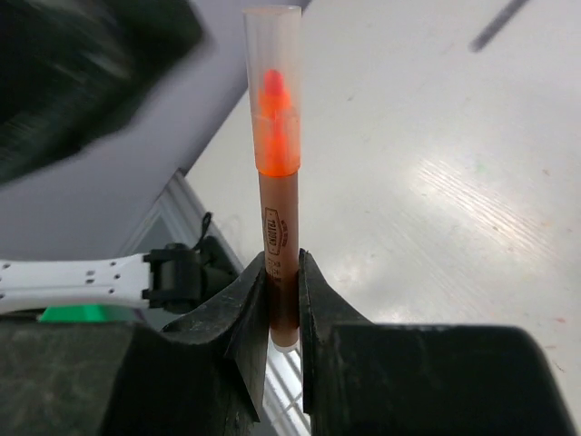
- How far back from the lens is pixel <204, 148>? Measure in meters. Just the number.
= 0.746
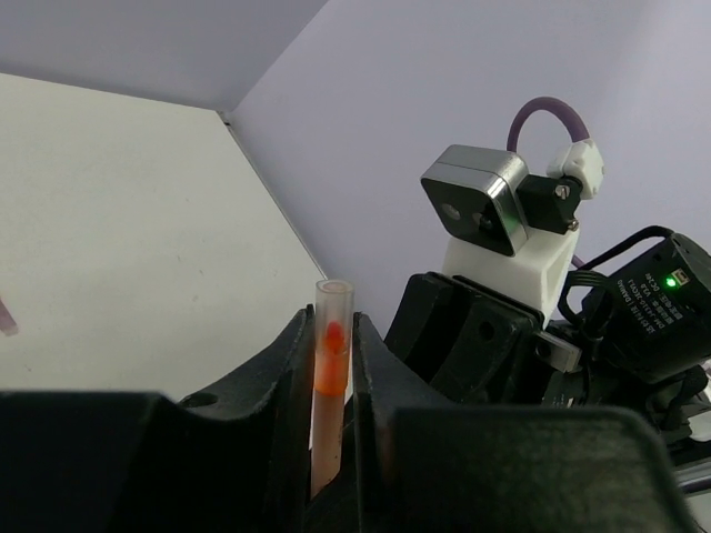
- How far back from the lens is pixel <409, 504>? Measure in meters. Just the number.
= 0.030
